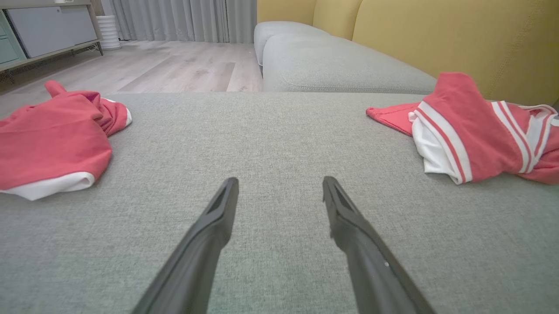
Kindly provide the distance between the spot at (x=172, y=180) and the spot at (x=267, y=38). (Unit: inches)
63.7
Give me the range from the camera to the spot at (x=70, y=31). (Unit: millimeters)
1779
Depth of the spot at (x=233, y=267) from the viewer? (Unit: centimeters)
13.7
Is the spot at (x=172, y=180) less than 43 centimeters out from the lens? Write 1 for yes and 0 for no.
1
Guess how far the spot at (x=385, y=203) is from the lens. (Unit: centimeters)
17.8
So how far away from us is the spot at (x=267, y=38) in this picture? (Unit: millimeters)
1511
